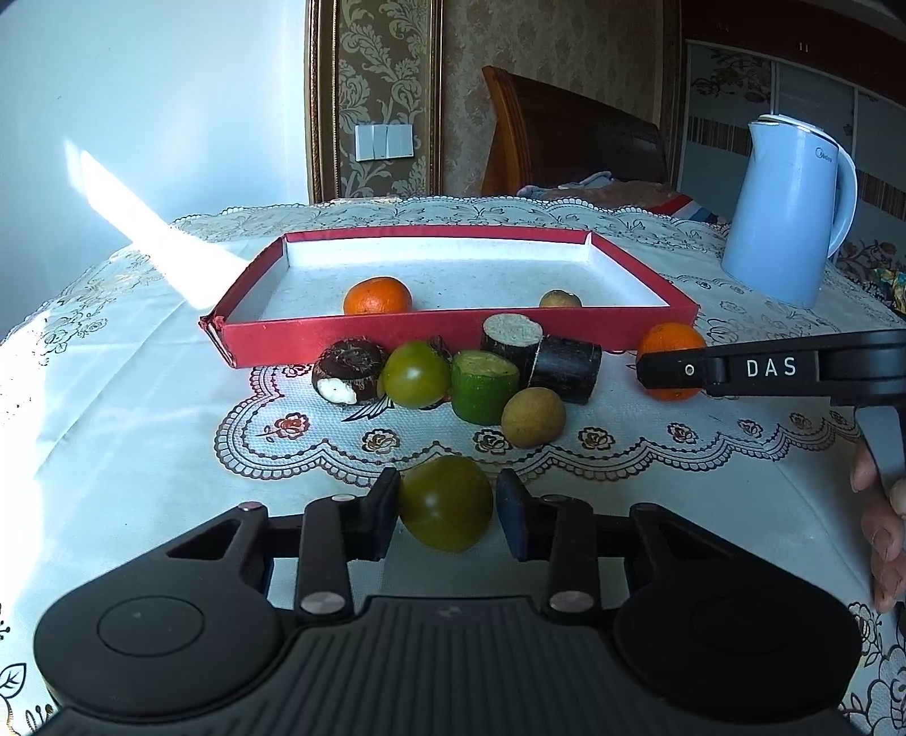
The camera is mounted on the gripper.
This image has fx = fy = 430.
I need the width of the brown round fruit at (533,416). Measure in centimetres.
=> 3.1 cm, roughly.
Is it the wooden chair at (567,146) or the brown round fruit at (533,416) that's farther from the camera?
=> I'd go with the wooden chair.
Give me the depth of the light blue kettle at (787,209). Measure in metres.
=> Around 0.351 m.
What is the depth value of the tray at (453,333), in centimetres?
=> I'd say 23.8 cm.
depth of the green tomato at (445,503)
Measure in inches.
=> Its depth is about 5.1 in.
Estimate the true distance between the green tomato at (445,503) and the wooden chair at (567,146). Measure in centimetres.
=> They're about 158.9 cm apart.
